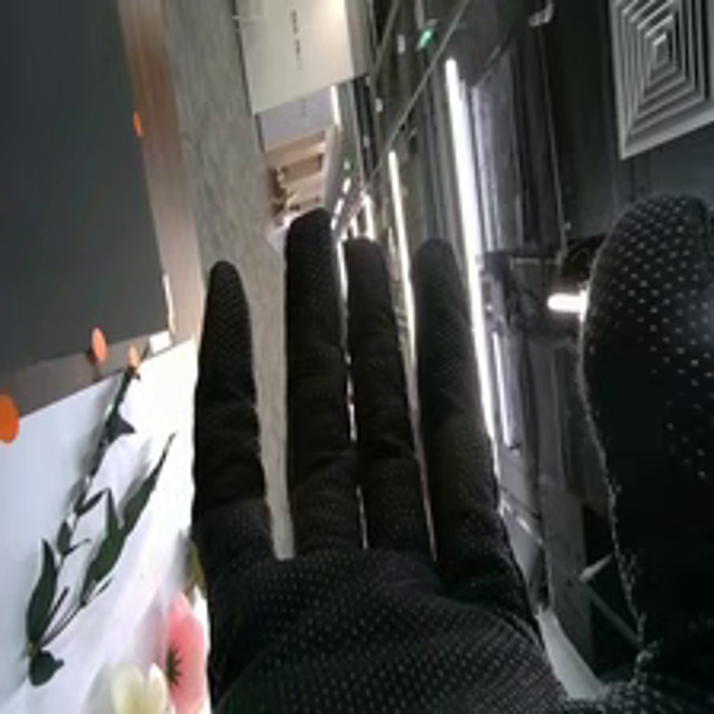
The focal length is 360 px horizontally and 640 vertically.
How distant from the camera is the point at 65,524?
198 mm

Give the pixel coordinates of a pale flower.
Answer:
(138,690)

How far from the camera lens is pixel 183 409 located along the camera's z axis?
1.175 feet

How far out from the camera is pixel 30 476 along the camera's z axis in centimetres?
18.1

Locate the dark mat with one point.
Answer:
(71, 160)

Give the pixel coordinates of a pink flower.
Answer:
[183, 655]

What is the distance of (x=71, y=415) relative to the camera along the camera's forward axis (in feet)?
0.696

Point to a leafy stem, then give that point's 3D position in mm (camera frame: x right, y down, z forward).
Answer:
(43,594), at (-160, 68, 181)

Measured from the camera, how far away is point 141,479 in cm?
27.3

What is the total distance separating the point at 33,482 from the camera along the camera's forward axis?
0.599 ft

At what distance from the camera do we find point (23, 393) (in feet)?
0.599

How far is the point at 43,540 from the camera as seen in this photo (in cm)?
18.4
